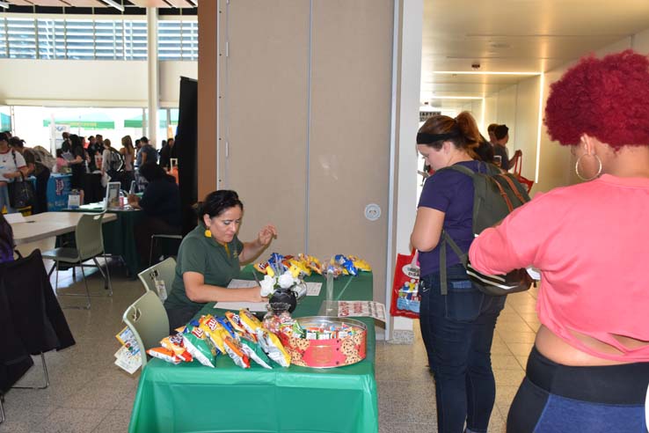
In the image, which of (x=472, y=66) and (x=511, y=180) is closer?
(x=511, y=180)

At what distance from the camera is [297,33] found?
4398 millimetres

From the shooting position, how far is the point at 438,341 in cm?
237

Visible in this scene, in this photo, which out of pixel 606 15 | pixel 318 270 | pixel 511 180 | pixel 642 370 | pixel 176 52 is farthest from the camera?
pixel 176 52

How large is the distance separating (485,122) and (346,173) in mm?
19739

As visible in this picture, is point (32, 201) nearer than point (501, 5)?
No

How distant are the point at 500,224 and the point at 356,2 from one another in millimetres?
3323

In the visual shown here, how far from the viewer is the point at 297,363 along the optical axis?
1.92 meters

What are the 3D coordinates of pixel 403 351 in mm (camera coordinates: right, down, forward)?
(572, 982, 4398)

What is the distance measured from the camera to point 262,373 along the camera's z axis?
1.88 m

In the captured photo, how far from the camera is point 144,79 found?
17781 mm

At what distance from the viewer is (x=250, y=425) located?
1.90 metres

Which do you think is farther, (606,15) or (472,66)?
(472,66)

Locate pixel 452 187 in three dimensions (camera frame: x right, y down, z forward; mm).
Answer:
(483, -111, 2285)

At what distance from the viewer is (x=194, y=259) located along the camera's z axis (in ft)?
9.44

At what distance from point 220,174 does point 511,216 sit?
3.40 m

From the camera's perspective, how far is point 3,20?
17.7 m

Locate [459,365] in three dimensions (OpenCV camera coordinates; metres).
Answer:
(0.53, 0.58, 2.37)

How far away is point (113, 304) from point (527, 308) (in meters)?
3.89

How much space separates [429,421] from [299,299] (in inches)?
44.3

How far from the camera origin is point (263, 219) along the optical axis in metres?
4.55

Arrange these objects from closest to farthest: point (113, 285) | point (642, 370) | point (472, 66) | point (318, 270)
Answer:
point (642, 370), point (318, 270), point (113, 285), point (472, 66)

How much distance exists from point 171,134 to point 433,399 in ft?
49.5
